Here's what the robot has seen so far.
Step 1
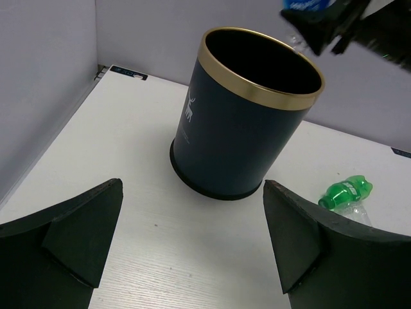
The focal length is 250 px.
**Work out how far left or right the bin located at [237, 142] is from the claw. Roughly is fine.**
right 0.07 metres

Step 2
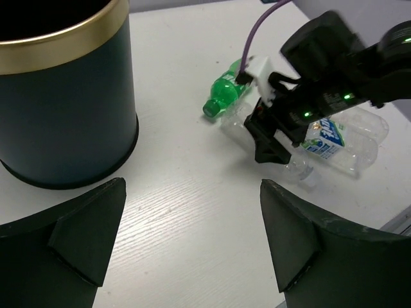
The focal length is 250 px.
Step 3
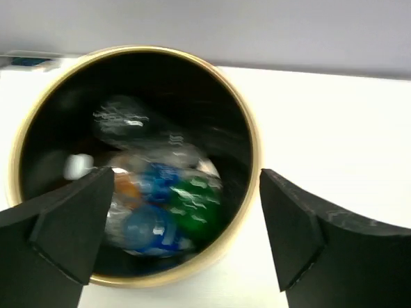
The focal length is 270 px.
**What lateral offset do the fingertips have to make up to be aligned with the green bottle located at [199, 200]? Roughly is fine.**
right 0.01 metres

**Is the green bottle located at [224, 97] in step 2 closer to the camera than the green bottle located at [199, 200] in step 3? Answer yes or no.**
no

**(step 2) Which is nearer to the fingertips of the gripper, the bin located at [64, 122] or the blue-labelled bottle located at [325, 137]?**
the bin

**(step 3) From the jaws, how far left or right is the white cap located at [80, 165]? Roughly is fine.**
left 0.13 metres

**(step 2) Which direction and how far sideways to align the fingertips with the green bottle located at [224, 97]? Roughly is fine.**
right 0.05 metres

